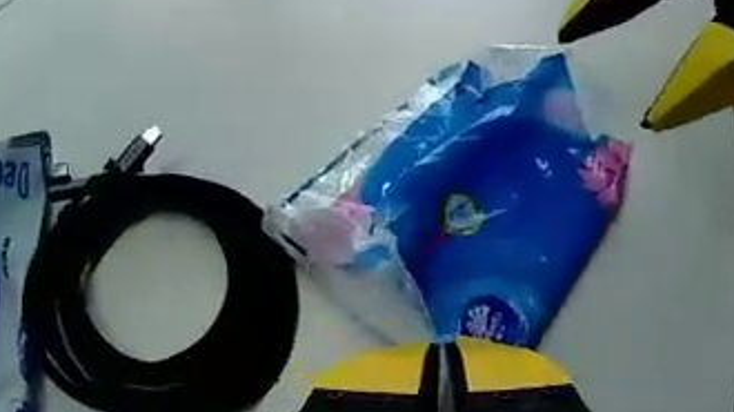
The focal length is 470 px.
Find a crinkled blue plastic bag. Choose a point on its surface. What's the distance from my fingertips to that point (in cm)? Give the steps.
Where the fingertips would meet: at (415, 323), depth: about 12.4 cm
Crinkled blue plastic bag: at (474, 201), depth: about 16.5 cm
Forward = object depth - fingertip depth = 16.5 - 12.4 = 4.1 cm
Right of the fingertips: about 2.0 cm
Down from the fingertips: about -3.0 cm
Straight-line distance = sqrt(forward^2 + right^2 + down^2) = sqrt(4.1^2 + 2.0^2 + (-3.0)^2) = 5.5 cm
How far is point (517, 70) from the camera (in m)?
0.21
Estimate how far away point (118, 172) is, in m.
0.17
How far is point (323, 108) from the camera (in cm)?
22.8
